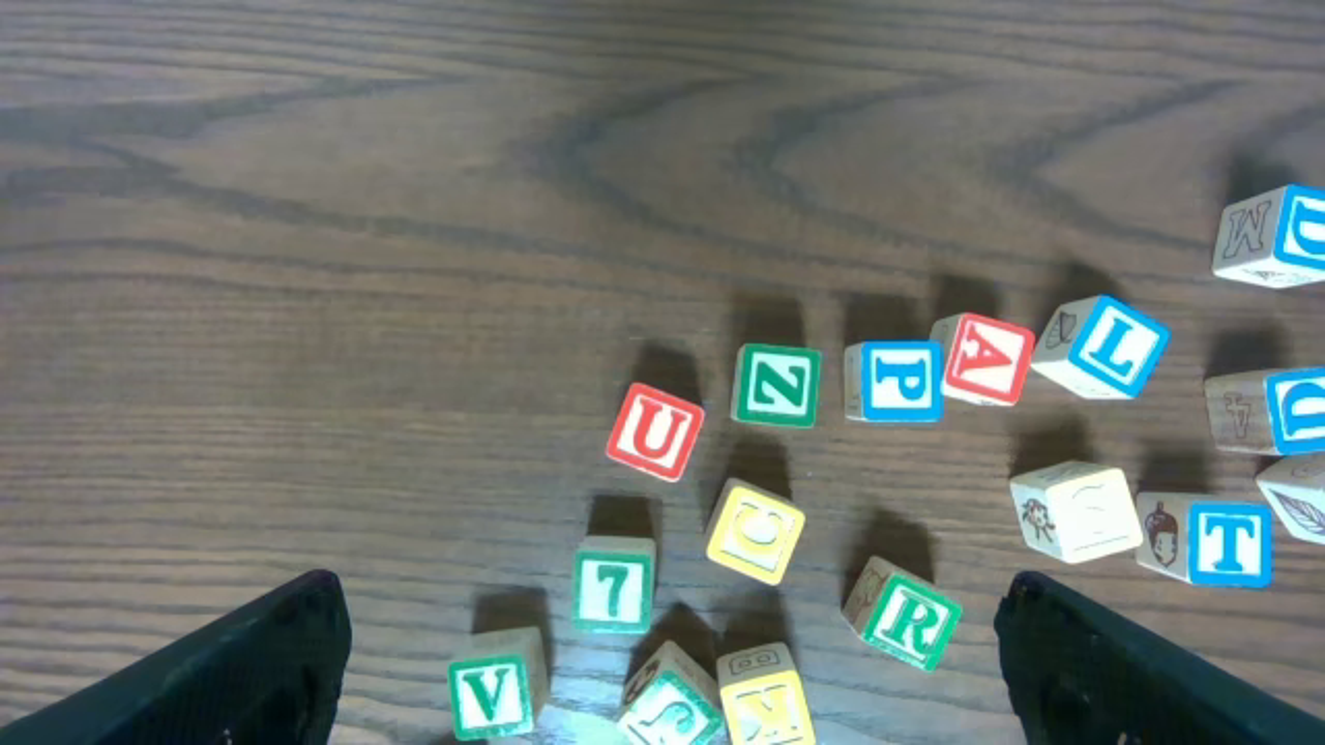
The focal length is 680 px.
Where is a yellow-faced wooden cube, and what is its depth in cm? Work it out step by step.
Location: (756, 524)
Edge pixels: (712, 515), (793, 547)
Apparent size = √((793 - 712)² + (547 - 515)²) = 87 px
Actual size ≈ 3.3 cm
Depth = focal length × actual size / apparent size = 680 × 3.3 / 87 = 25.8 cm
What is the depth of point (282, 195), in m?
0.29
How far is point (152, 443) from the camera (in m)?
0.29
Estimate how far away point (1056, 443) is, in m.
0.28
